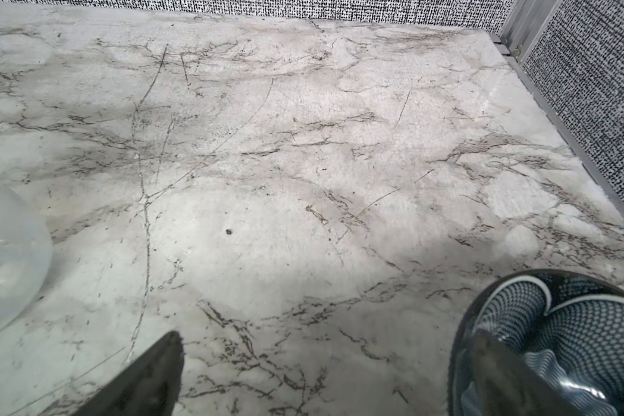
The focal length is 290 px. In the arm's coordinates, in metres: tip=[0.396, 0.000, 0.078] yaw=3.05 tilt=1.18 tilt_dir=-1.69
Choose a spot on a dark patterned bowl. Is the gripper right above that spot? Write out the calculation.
Dark patterned bowl: at (596, 338)
Where the gripper would land: (320, 385)
Gap right in the image: about 0.121 m
Gap up in the image: about 0.014 m
Image right, in the arm's axes = (cos(yaw), sin(yaw)) = (cos(3.05), sin(3.05)) = (-0.996, 0.091)
Image up, in the arm's axes = (-sin(yaw), cos(yaw)) = (-0.091, -0.996)
Move = gap right * image right + gap up * image up = 0.121 * (-0.996, 0.091) + 0.014 * (-0.091, -0.996) = (-0.122, -0.003) m
New position = tip + move = (0.396, 0.000) + (-0.122, -0.003) = (0.274, -0.003) m
Length of the move = sqrt((-0.122)^2 + (-0.003)^2) = 0.122 m
Lined up (within 0.02 m)? 0.122 >= 0.02, so no
